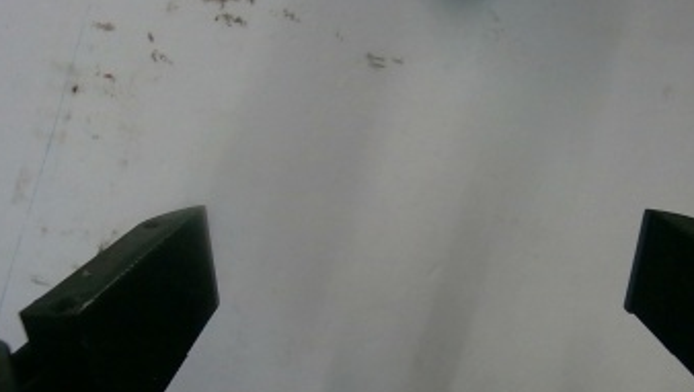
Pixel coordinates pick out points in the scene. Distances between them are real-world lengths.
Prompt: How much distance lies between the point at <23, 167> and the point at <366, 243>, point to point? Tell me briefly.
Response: approx 0.159 meters

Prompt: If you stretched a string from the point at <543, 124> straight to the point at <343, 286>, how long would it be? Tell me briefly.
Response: The distance is about 0.109 meters.

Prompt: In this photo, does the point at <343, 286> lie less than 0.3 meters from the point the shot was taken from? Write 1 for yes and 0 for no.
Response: 1

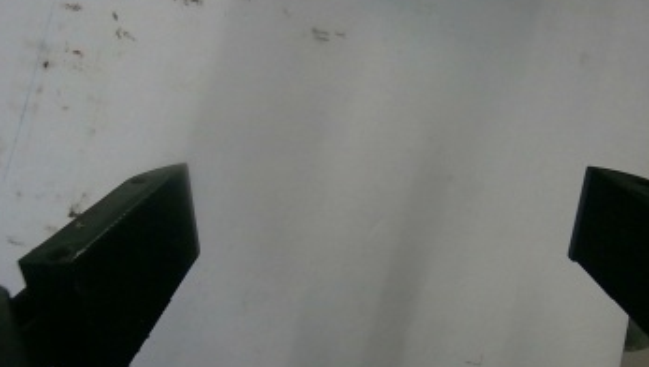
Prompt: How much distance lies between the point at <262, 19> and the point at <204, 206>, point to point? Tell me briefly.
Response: approx 0.094 meters

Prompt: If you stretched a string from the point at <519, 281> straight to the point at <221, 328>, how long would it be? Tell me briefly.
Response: The distance is about 0.136 meters.

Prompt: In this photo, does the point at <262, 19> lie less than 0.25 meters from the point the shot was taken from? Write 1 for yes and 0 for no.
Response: 1

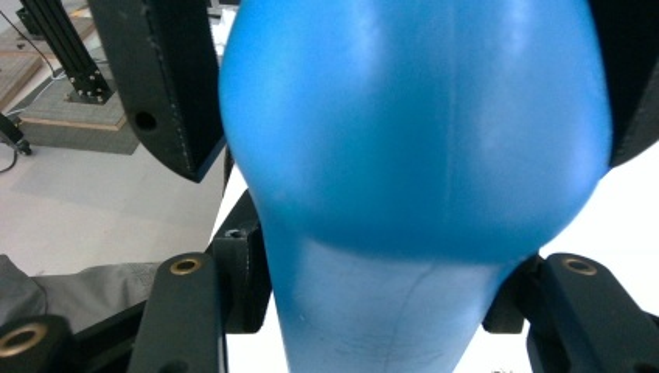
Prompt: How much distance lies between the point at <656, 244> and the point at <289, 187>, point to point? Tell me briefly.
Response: approx 0.405 meters

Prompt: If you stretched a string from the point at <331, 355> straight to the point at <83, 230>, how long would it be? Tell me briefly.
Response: The distance is about 1.259 meters.

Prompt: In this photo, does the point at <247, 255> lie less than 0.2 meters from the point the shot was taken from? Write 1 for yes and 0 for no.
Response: 1

